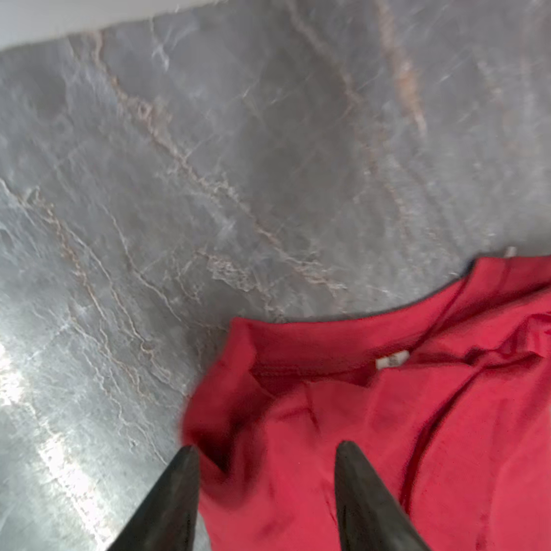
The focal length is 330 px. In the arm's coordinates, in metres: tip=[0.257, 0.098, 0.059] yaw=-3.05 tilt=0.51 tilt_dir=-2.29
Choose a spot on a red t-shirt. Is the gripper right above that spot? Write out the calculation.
Red t-shirt: pixel (446, 419)
Spot straight below the gripper: (224, 401)
Error right in the picture ≈ 0.117 m
Error up in the picture ≈ -0.028 m
Picture right, in the arm's axes = (cos(yaw), sin(yaw)) = (cos(-3.05), sin(-3.05)) = (-0.996, -0.091)
Picture up, in the arm's axes = (-sin(yaw), cos(yaw)) = (0.091, -0.996)
Move = error right * picture right + error up * picture up = 0.117 * (-0.996, -0.091) + (-0.028) * (0.091, -0.996) = (-0.119, 0.017) m
Goal = tip + move = (0.257, 0.098) + (-0.119, 0.017) = (0.138, 0.115) m
Distance to move = sqrt((-0.119)^2 + 0.017^2) = 0.120 m
Lined up (within 0.02 m)? 0.120 >= 0.02, so no
